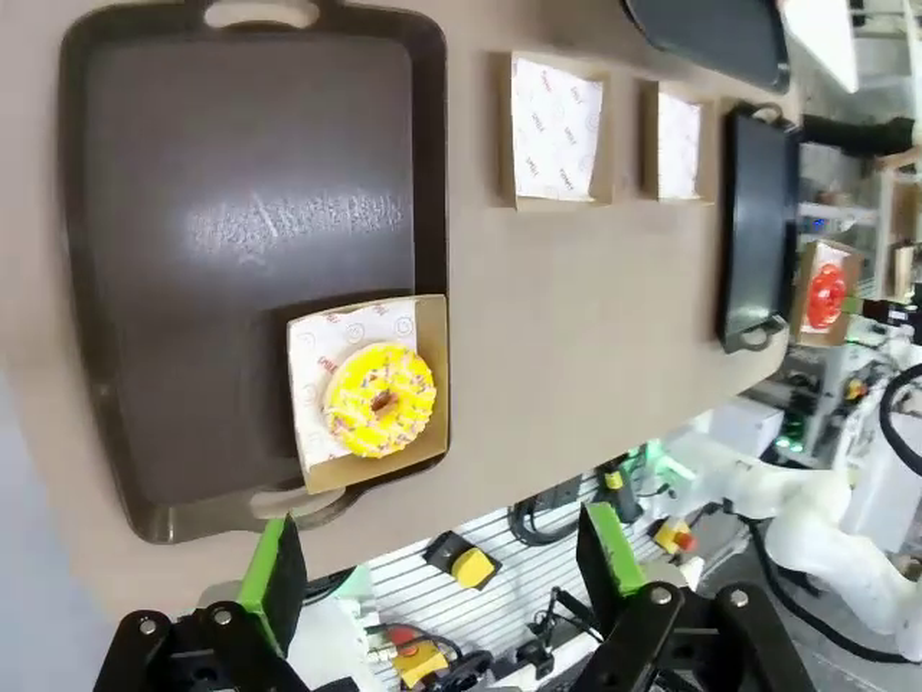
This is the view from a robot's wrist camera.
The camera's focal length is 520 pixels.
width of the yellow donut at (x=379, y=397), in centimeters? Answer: 9.4 centimeters
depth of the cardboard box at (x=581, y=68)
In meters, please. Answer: 0.458 meters
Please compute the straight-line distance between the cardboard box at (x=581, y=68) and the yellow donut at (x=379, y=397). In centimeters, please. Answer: 37.4 centimeters
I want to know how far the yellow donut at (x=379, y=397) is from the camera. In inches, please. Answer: 16.1 inches
